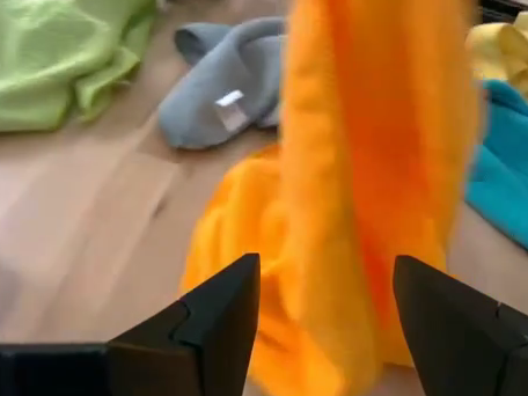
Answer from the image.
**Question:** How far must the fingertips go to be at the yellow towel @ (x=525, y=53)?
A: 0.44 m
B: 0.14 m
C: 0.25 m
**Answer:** A

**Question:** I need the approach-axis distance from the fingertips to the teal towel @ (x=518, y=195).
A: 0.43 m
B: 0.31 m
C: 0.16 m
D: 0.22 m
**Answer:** D

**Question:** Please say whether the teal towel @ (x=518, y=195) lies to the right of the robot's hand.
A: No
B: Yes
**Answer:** B

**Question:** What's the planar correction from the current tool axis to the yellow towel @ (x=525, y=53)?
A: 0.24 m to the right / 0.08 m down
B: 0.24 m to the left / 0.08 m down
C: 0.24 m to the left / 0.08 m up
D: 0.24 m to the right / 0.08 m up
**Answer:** D

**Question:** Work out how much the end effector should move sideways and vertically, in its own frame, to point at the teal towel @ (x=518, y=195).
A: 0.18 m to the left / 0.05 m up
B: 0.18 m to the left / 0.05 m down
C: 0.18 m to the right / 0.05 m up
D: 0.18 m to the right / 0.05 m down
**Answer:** D

